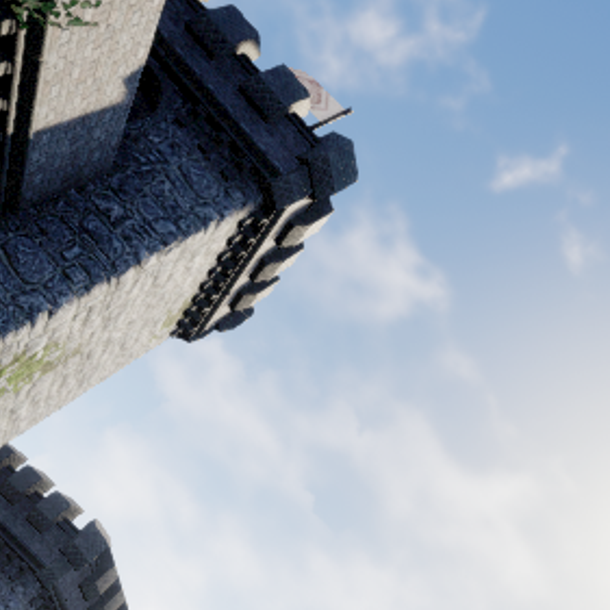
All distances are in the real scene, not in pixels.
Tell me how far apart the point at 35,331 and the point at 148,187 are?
4604 millimetres

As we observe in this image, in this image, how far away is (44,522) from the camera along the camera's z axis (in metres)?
38.2

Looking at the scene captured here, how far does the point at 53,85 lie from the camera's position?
13.9m

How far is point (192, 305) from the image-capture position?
84.2 ft

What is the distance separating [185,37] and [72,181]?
20.8 feet

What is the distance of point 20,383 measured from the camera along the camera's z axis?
774 inches

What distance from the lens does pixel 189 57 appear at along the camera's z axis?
20.8 m

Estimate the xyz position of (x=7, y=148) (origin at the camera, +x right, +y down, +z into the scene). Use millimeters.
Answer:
(-5895, -3247, 14918)

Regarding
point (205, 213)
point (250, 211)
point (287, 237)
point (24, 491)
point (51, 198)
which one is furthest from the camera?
point (24, 491)

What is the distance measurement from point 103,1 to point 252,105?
27.6 ft

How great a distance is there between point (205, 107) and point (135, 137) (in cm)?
224

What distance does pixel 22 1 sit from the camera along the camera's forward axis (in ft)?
37.8

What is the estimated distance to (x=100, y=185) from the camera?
60.4ft

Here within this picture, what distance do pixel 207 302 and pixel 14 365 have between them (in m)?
8.71

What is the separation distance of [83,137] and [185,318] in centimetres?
1099

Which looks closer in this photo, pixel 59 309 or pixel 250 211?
pixel 59 309

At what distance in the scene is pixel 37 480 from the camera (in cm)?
3990

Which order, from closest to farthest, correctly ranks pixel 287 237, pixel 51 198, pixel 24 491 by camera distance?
pixel 51 198
pixel 287 237
pixel 24 491

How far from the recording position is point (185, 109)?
2055cm

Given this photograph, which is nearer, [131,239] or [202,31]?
[131,239]

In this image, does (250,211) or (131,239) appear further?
(250,211)

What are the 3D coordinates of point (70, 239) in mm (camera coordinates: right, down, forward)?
(-5457, -1656, 17472)

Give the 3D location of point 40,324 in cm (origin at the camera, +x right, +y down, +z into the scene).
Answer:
(-585, 33, 1681)
